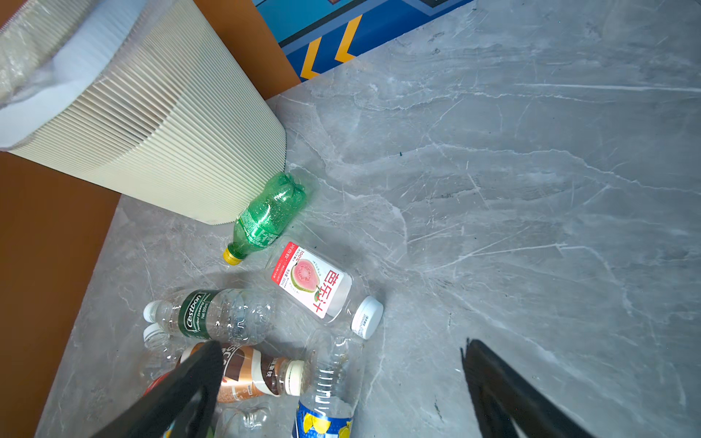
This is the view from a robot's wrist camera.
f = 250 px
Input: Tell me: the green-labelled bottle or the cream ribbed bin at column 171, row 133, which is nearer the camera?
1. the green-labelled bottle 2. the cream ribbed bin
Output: 2.
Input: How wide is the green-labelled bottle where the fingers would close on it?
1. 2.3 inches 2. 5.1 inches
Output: 1.
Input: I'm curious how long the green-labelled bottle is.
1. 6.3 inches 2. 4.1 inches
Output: 1.
